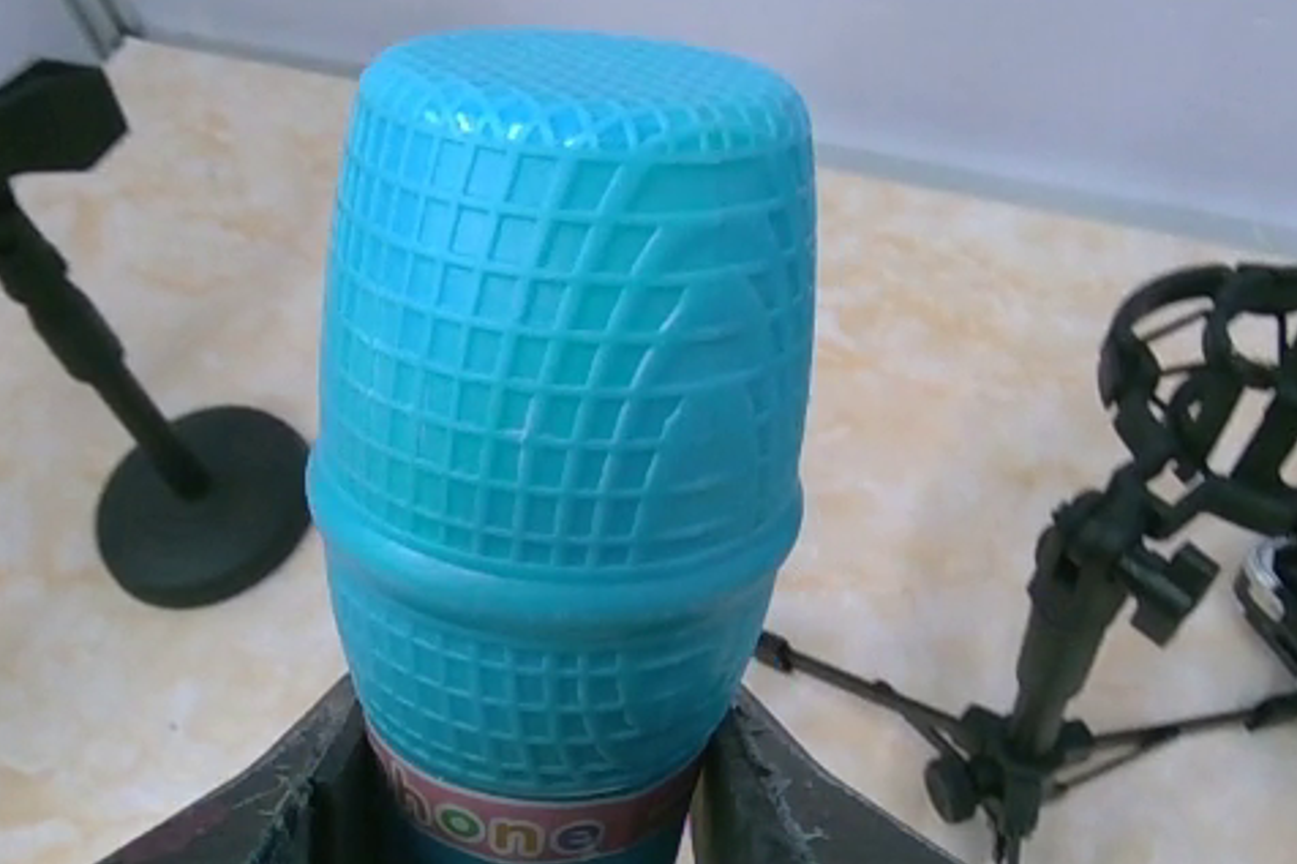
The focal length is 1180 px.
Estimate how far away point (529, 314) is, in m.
0.09
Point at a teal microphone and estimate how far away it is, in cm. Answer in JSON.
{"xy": [573, 254], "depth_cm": 8.3}
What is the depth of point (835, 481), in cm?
51.4
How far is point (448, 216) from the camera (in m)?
0.08
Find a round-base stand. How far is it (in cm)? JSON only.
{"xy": [189, 551], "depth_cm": 53.8}
